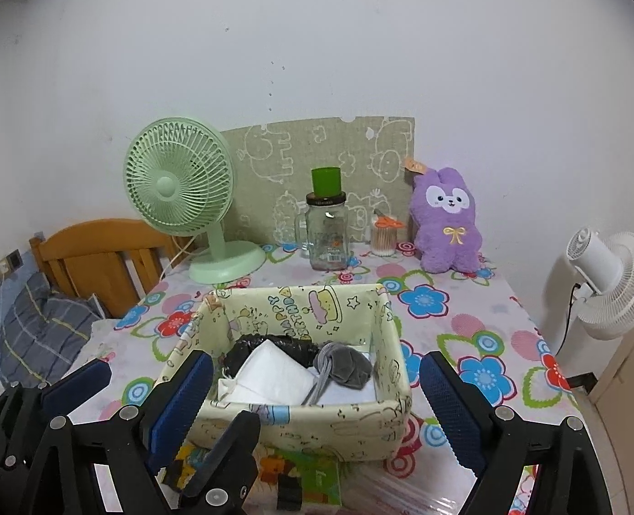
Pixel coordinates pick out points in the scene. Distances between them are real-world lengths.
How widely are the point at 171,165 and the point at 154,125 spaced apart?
0.080 metres

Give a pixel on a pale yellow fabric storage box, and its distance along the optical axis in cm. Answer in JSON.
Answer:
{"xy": [300, 430], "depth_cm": 16.7}

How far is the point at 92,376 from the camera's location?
113 mm

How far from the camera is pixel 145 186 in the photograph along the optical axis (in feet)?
1.311

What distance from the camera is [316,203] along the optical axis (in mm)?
473

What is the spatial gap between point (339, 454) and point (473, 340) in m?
0.240

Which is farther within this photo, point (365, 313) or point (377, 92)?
point (377, 92)

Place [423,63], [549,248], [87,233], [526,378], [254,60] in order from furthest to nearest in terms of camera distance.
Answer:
[87,233] > [549,248] > [254,60] > [423,63] > [526,378]

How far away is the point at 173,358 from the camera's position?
0.685 feet

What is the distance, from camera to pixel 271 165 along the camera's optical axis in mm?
596

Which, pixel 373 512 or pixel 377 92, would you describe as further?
pixel 377 92

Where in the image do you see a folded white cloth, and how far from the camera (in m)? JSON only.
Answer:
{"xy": [273, 378], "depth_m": 0.249}

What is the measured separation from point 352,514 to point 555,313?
0.884 meters

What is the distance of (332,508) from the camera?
14.0 cm

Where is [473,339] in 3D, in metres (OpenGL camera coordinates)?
(0.211, -0.106, -0.323)

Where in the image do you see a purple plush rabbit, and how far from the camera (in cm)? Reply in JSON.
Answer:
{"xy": [448, 221], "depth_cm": 47.1}

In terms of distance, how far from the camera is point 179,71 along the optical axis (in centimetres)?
50.3

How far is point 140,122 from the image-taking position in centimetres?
56.5

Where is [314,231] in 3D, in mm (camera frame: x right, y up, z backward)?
(-4, 47, -496)

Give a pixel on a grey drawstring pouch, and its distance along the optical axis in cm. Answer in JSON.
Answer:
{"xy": [348, 366], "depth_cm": 24.7}

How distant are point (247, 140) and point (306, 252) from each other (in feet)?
0.942
